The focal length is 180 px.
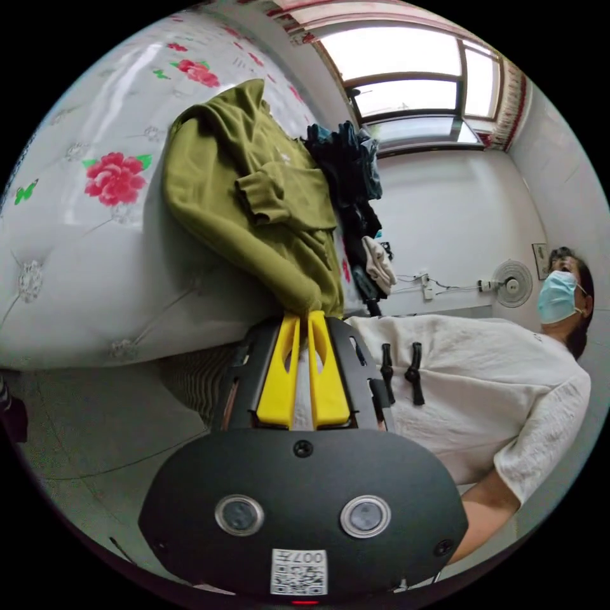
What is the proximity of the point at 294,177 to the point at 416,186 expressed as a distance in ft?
7.322

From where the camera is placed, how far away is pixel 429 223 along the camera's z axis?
1.718 metres

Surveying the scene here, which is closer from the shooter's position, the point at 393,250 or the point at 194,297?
the point at 194,297

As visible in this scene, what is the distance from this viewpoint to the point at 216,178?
8.91 inches

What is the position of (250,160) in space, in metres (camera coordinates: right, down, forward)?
(-0.115, -0.300, 0.271)

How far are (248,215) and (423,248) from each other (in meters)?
2.179

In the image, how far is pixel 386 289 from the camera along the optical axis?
1.234 m

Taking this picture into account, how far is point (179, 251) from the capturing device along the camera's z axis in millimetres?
179

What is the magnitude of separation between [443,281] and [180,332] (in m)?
2.345

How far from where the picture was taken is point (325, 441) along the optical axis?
4.8 centimetres

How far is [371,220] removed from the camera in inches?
45.57

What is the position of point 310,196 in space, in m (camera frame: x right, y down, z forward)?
(0.011, -0.413, 0.569)

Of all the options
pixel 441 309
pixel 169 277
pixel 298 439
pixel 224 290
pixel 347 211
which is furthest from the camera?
pixel 441 309

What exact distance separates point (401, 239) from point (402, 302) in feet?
2.539

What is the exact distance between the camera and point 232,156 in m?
0.247

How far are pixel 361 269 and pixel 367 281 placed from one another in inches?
3.77

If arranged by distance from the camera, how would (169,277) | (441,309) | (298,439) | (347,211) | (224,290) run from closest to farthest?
1. (298,439)
2. (169,277)
3. (224,290)
4. (347,211)
5. (441,309)

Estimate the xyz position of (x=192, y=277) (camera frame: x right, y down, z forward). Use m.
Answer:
(-0.145, -0.041, 0.195)

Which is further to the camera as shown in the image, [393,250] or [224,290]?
[393,250]

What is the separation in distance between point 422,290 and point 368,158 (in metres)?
1.657

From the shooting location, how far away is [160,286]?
15.8 centimetres

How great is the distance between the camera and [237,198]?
27.0cm

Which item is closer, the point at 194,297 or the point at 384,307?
the point at 194,297
